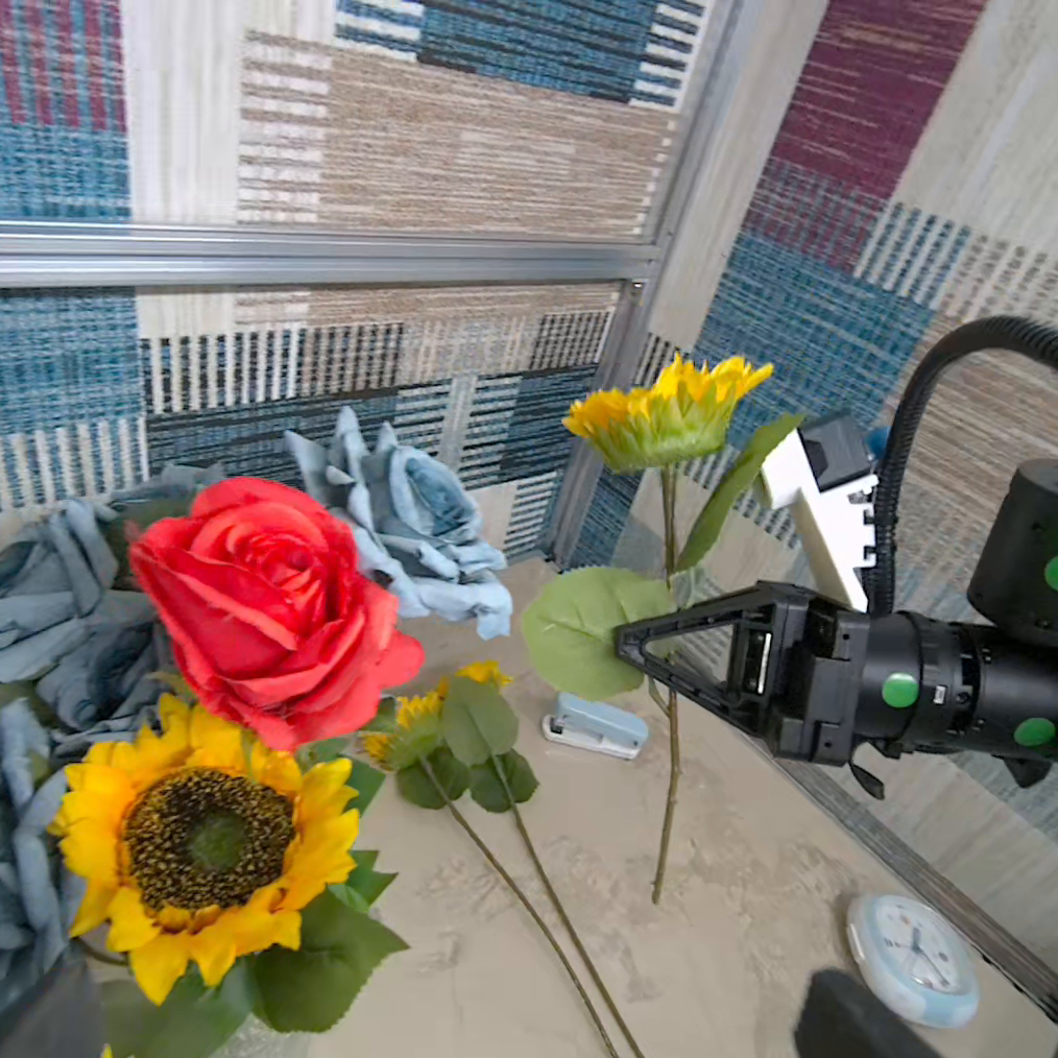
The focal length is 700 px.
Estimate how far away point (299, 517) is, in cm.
20.7
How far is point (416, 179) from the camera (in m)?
0.591
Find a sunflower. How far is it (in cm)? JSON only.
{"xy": [200, 832], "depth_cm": 22.3}
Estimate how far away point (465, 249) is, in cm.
63.5
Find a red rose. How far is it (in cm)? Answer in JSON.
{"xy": [284, 628], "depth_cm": 18.9}
